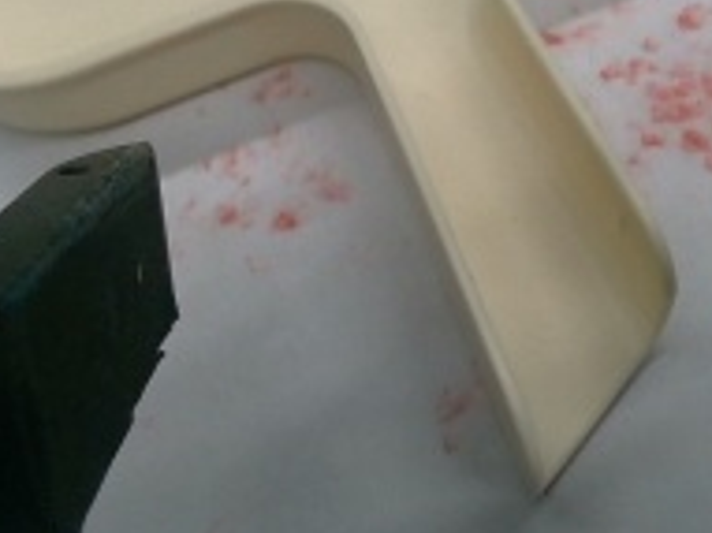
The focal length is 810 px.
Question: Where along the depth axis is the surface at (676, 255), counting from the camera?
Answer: 0.122 meters

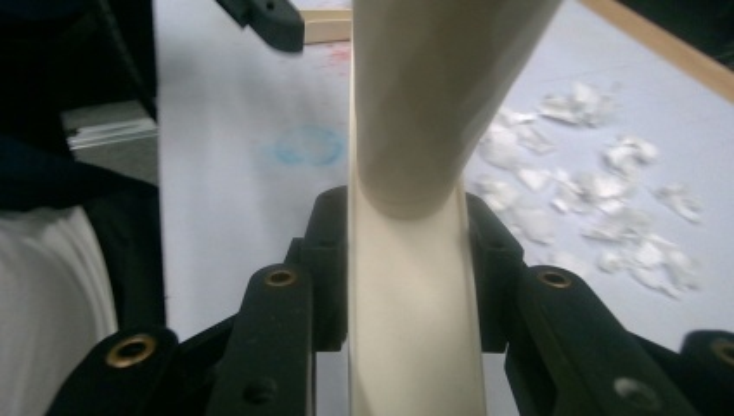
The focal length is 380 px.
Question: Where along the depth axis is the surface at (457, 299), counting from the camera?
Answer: 0.081 meters

